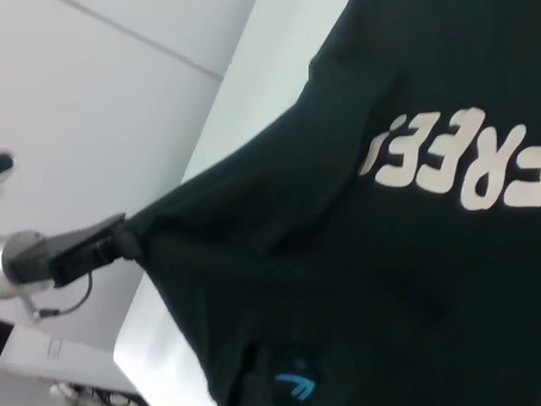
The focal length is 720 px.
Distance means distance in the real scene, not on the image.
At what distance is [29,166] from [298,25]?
379 millimetres

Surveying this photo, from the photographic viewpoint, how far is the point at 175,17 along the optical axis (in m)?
0.945

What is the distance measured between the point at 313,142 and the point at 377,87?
6.6 centimetres

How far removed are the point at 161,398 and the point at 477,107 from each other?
16.63 inches

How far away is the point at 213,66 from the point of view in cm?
97.4

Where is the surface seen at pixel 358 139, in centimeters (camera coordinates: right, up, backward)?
(6.1, 4.4, -50.1)

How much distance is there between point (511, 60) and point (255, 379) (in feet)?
0.879

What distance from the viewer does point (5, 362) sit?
1852 mm

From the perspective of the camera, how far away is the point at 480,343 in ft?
1.097

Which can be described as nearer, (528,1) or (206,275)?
(528,1)

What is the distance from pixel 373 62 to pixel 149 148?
48.7cm

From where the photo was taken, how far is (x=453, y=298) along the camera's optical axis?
364mm

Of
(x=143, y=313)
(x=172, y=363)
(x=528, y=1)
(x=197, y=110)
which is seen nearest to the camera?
(x=528, y=1)

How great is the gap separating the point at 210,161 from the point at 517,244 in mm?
538

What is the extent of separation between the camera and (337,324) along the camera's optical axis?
1.473ft

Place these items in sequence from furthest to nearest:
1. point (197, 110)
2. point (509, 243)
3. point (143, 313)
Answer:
1. point (197, 110)
2. point (143, 313)
3. point (509, 243)

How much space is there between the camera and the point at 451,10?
18.65 inches

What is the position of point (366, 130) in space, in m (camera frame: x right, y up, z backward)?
(0.066, 0.050, -0.497)

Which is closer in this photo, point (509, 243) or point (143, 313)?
point (509, 243)

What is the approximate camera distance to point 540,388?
292 millimetres

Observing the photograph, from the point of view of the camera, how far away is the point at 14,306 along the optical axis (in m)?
0.909

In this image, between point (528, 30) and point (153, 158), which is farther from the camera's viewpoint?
point (153, 158)

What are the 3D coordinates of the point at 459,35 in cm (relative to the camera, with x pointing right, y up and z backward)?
(12.0, 10.7, -45.2)
